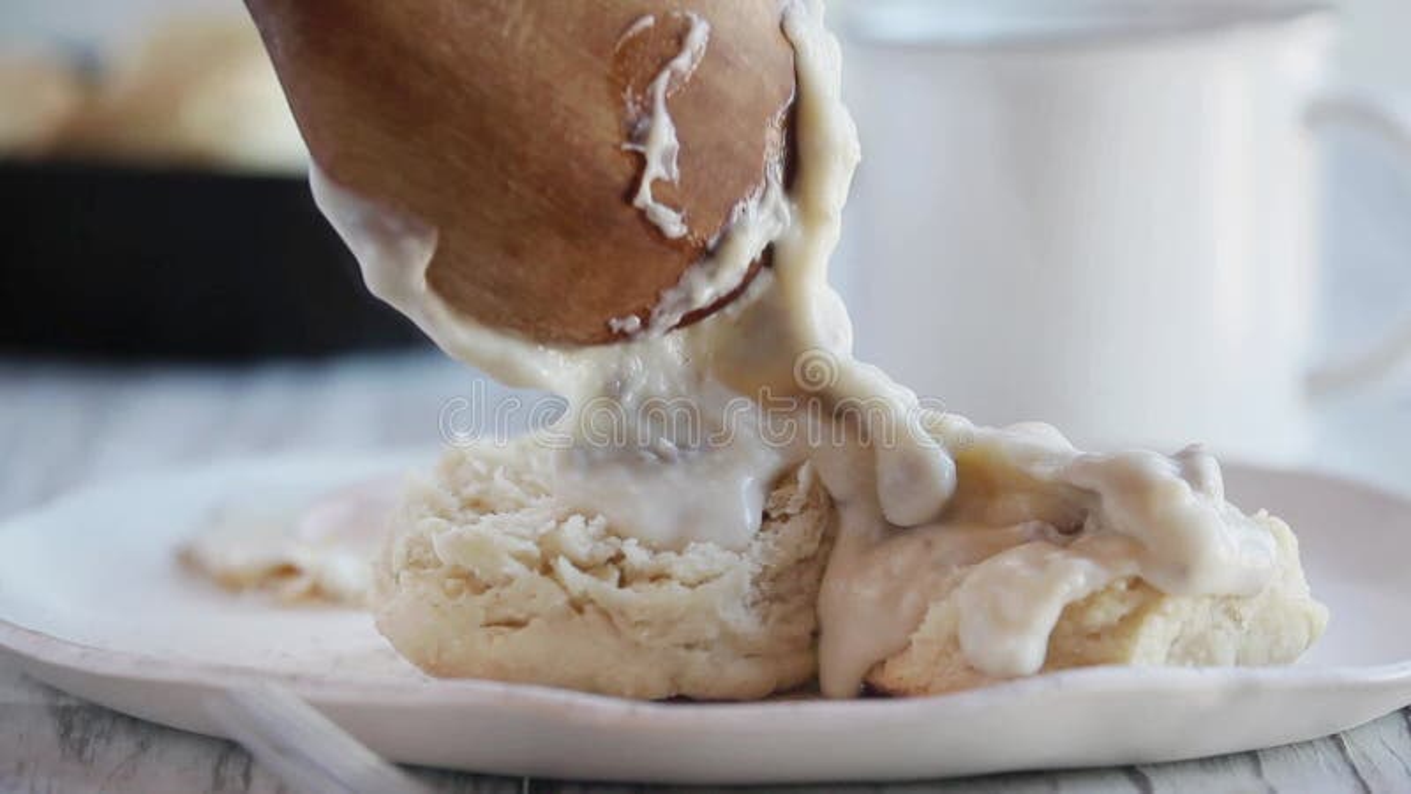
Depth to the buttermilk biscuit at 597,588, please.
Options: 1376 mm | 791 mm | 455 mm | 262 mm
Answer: 455 mm
